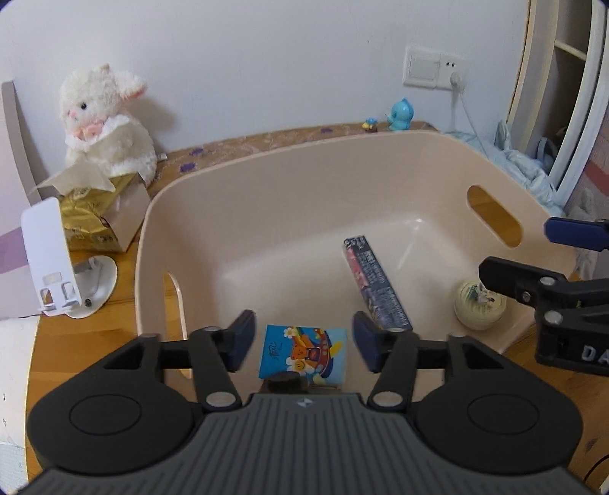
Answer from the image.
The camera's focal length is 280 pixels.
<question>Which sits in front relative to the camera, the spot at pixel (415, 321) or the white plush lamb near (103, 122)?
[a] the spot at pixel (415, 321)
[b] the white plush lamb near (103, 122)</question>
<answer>a</answer>
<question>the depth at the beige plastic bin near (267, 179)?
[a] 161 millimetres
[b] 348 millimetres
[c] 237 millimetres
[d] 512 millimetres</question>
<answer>c</answer>
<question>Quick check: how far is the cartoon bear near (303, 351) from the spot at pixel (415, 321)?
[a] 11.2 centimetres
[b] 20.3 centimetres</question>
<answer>a</answer>
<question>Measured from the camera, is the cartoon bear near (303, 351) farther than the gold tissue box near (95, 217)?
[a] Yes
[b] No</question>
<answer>b</answer>
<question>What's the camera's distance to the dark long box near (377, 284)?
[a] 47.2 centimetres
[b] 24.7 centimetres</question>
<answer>b</answer>
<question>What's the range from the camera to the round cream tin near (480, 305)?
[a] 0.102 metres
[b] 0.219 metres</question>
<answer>b</answer>
